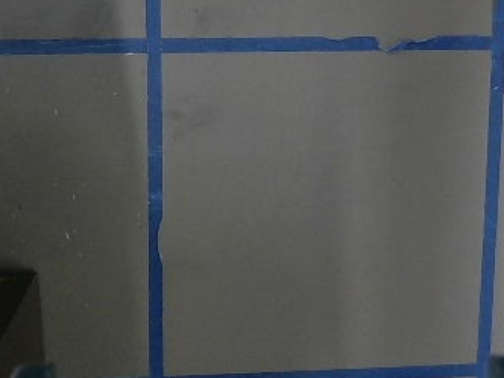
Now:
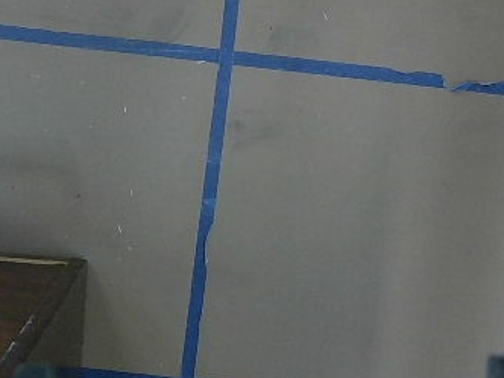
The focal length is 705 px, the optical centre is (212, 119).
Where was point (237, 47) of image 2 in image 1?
[164, 34]
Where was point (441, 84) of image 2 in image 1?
[376, 46]
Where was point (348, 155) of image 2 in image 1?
[291, 131]
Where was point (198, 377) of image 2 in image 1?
[167, 373]
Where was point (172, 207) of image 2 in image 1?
[118, 206]
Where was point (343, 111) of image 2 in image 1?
[281, 86]
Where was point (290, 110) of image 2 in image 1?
[227, 92]
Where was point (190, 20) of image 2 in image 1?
[111, 12]
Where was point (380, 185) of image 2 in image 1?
[327, 157]
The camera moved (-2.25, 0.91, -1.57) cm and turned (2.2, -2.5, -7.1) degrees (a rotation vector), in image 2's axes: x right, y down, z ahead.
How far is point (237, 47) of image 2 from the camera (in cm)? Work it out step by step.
Same point in image 1: (164, 34)
Lens distortion: small
Corrected for the turn = (164, 34) rotated by (-2.2, 2.5, 7.1) degrees = (204, 58)
Disparity in x = 204 - 237 = -33 px
Pixels from centre = 204 - 212 = -8 px
Depth = (focal length * move right - pixels from centre * move ahead) / disparity = (705 * (-2.25) - (-8) * (-1.57)) / (-33) = (-1586.25 - 12.56) / (-33) = -1598.81 / (-33) = 48.4 cm
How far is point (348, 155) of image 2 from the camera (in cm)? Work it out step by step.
Same point in image 1: (291, 131)
Lens distortion: small
Corrected for the turn = (291, 131) rotated by (-2.2, 2.5, 7.1) degrees = (319, 170)
Disparity in x = 319 - 348 = -29 px
Pixels from centre = 319 - 212 = 107 px
Depth = (focal length * move right - pixels from centre * move ahead) / disparity = (705 * (-2.25) - 107 * (-1.57)) / (-29) = (-1586.25 - (-167.99)) / (-29) = -1418.26 / (-29) = 48.9 cm
